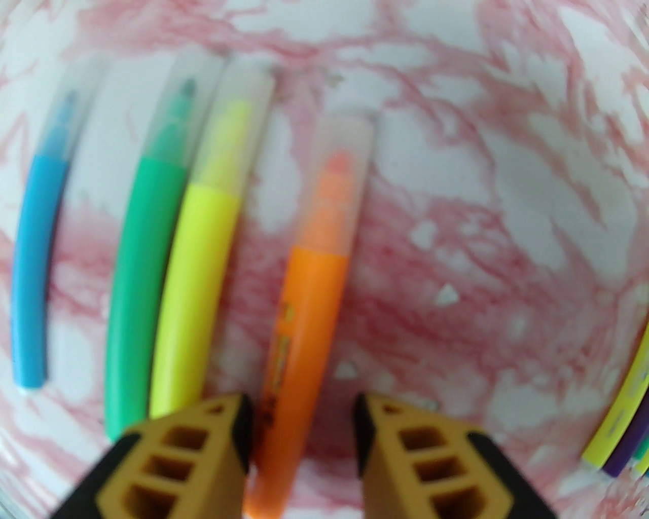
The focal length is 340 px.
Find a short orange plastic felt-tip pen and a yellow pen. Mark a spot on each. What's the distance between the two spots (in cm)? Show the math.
Short orange plastic felt-tip pen: at (318, 262), depth ~ 8.2 cm
Yellow pen: at (210, 208), depth ~ 8.3 cm
Offset across the image ~ 3.0 cm
Depth offset = 8.3 - 8.2 = 0.1 cm
Total distance = sqrt(offset across the image**2 + depth offset**2) = sqrt(3.0**2 + 0.1**2) = 3.0 cm
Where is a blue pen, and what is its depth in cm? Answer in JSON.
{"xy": [46, 181], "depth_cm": 8.9}
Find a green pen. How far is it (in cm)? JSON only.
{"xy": [160, 177], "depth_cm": 8.5}
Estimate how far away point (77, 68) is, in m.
0.099
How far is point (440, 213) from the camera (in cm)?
9.2
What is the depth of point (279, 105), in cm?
9.4
